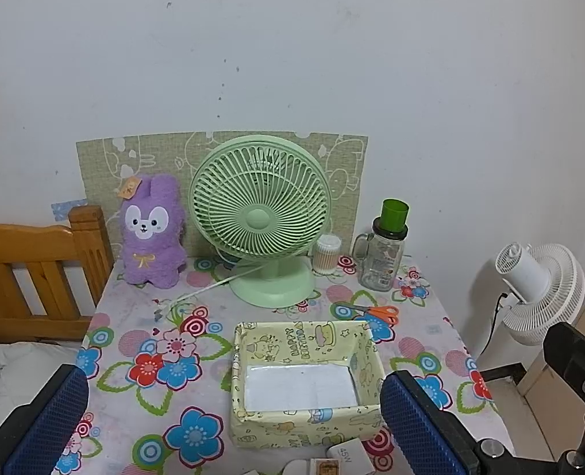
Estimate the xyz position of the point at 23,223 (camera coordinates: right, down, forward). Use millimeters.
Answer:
(-617, -47, 647)

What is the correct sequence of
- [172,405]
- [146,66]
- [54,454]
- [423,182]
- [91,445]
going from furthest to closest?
[423,182] > [146,66] > [172,405] > [91,445] > [54,454]

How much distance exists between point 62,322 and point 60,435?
2.938 feet

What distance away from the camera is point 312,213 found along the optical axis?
0.520m

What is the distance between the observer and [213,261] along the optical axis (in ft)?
2.514

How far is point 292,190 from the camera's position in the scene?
0.489m

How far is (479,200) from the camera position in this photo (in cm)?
82.6

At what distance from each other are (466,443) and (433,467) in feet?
0.037

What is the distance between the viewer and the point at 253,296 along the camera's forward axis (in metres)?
0.663

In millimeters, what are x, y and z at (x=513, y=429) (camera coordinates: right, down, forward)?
(1005, 778, 1145)

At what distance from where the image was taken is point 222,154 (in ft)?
1.563

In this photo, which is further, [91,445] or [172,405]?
[172,405]

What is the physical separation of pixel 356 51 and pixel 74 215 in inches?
25.77

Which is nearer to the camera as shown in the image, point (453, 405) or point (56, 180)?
point (453, 405)

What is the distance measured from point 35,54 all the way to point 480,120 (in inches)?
37.34

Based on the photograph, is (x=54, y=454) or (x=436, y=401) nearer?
(x=54, y=454)

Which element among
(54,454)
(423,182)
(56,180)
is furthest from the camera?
(423,182)

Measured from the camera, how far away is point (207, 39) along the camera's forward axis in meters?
0.550

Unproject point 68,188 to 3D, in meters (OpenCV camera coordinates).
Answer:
(-0.467, -0.114, 0.637)

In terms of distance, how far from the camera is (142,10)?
1.622ft

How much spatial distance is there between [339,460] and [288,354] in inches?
7.37

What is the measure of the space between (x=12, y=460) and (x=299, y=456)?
1.434 ft

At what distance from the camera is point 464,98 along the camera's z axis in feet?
2.234
